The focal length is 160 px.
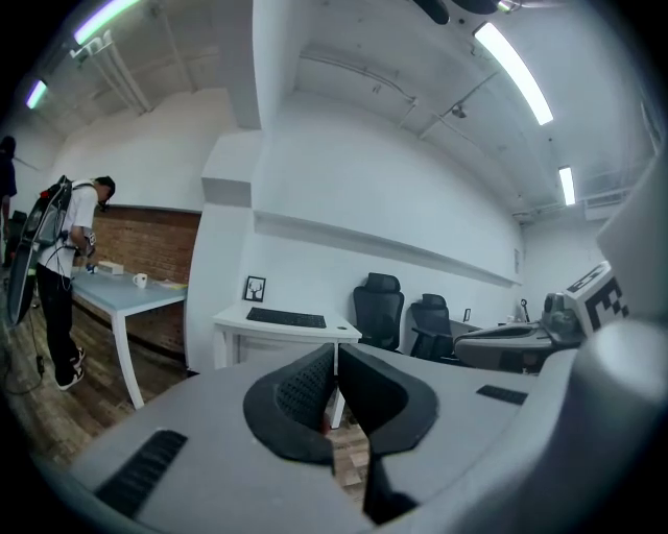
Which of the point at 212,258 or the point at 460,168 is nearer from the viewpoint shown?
the point at 212,258

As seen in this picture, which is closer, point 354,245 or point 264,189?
point 264,189

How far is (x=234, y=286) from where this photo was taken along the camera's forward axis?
1.024 metres

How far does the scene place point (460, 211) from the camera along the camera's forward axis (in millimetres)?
1715

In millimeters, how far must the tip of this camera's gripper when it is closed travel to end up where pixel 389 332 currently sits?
1432

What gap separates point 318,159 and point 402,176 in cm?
88.5

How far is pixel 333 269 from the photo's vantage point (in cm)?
143.0

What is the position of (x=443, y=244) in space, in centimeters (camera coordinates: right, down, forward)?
(122.7, -24.0, 158.7)

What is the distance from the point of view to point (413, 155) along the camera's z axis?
61.18 inches

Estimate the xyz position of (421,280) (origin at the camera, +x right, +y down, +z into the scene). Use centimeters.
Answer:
(99.2, 16.8, 168.8)

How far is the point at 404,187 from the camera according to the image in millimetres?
1466

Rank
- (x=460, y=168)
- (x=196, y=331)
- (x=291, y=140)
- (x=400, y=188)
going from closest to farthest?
(x=196, y=331)
(x=291, y=140)
(x=400, y=188)
(x=460, y=168)

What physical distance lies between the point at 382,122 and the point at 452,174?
1202 millimetres

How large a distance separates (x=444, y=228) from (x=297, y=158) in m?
1.721

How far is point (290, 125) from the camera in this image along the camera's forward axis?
1.193 meters

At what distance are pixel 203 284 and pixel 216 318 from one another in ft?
1.675

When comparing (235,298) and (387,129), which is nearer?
(235,298)

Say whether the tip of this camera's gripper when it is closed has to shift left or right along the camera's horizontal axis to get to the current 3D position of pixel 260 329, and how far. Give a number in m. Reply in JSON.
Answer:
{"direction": "left", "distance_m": 0.380}

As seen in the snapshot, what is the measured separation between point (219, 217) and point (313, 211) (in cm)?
74.2

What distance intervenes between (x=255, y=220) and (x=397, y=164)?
1.542 m

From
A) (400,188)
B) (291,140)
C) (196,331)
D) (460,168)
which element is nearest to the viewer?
(196,331)

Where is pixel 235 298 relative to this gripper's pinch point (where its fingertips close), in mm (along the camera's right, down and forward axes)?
(-734, 189, 911)

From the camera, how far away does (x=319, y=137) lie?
126.3 centimetres

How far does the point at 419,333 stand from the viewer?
1.159m

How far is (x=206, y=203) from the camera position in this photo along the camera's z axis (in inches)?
39.01

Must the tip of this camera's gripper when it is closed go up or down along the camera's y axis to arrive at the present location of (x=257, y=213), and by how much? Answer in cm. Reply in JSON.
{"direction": "up", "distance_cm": 47.9}

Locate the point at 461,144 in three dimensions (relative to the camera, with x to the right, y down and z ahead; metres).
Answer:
(1.733, -1.666, 1.483)
